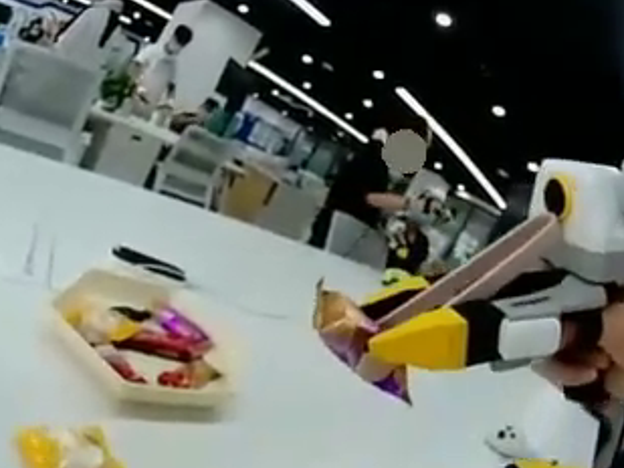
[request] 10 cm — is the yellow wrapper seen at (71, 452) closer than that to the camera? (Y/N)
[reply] N.
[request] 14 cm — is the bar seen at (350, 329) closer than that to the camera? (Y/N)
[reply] N.
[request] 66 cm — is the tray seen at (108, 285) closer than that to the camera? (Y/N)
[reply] Y.
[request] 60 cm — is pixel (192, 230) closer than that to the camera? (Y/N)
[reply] N.
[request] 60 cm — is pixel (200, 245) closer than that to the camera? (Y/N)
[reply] N.
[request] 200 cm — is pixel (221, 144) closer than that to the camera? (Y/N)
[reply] N.
